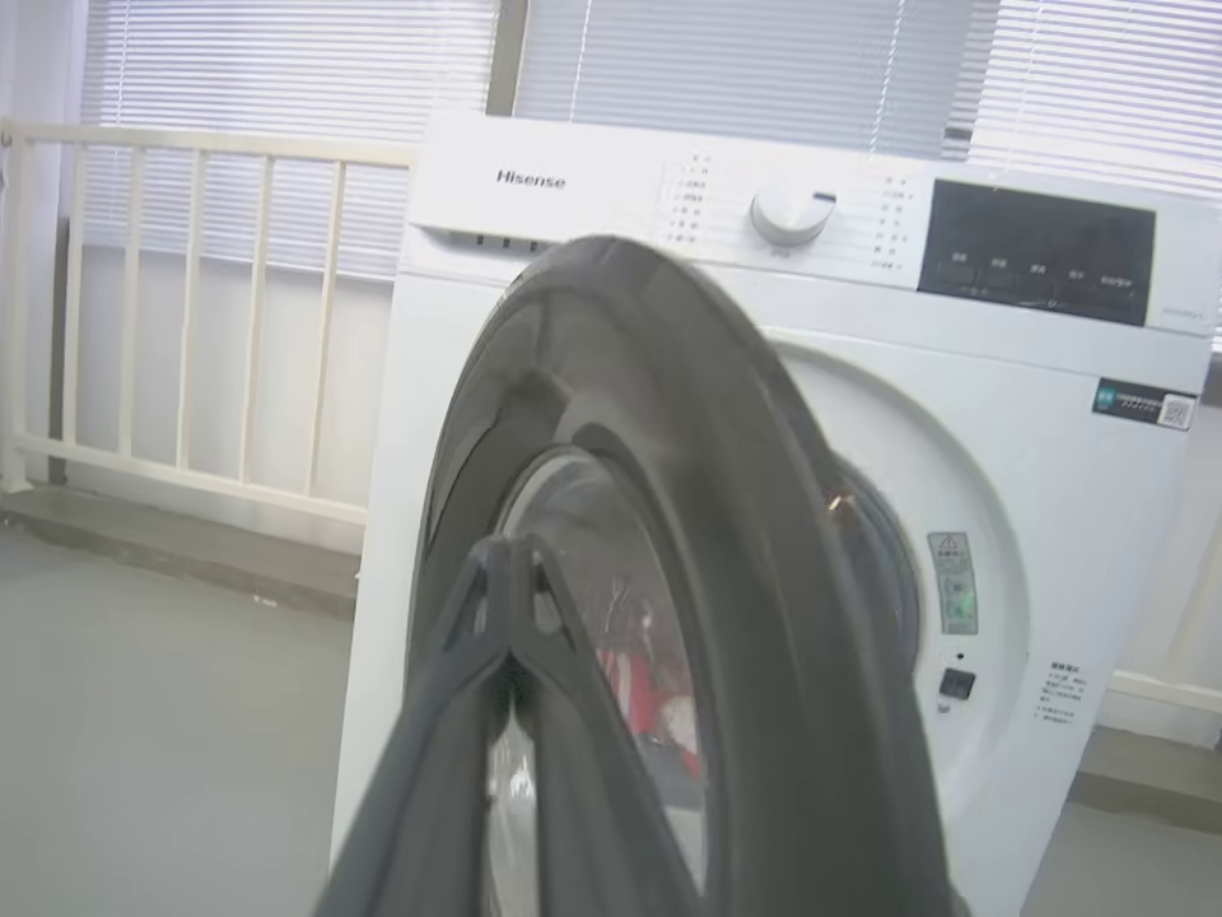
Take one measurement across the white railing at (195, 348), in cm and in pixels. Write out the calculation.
Physical size: about 68.7 cm
Edges: (186, 487), (210, 132)
Size in the image = sqrt((210 - 186)^2 + (487 - 132)^2) = 356 px
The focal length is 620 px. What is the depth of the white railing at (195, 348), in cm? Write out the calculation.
Depth = focal length * physical size / size in the image = 620 * 68.7 / 356 = 119.6 cm
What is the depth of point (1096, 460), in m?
0.395
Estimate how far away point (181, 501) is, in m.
1.361
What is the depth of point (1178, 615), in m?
1.108
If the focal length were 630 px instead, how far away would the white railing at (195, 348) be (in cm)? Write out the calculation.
Depth = focal length * physical size / size in the image = 630 * 68.7 / 356 = 121.6 cm
